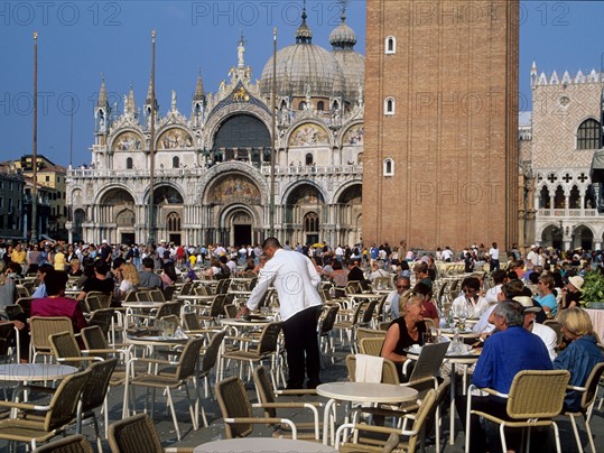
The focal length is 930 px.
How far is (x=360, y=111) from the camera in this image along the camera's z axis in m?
58.1

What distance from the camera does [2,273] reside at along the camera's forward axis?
37.2 ft

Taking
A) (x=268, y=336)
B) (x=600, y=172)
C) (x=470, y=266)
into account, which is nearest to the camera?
(x=268, y=336)

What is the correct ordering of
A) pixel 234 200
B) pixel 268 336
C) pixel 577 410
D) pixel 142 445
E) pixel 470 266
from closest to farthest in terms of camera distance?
pixel 142 445 < pixel 577 410 < pixel 268 336 < pixel 470 266 < pixel 234 200

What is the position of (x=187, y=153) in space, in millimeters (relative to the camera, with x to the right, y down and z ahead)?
(-7641, -4907, 62183)

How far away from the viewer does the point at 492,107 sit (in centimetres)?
3829

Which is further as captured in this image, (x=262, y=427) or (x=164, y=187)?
(x=164, y=187)

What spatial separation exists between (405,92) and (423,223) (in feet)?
18.1

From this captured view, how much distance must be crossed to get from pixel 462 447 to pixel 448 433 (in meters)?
0.42

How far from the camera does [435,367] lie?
697 cm

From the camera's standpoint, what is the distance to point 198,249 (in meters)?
48.9

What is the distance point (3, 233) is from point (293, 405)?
7724 cm

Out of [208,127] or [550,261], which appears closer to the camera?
[550,261]

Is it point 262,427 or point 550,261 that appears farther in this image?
point 550,261

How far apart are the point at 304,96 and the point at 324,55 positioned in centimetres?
438

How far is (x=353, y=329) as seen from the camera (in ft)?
42.9

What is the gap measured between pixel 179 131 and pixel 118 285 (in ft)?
151

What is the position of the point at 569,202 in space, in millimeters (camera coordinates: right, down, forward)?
(17329, -1559, 60198)

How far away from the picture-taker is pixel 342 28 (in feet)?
255

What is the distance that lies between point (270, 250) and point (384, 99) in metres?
30.3

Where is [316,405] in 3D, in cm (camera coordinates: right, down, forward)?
(9, 112, 582)

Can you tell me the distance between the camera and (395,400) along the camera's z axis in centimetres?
568

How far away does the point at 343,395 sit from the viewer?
5.69 m
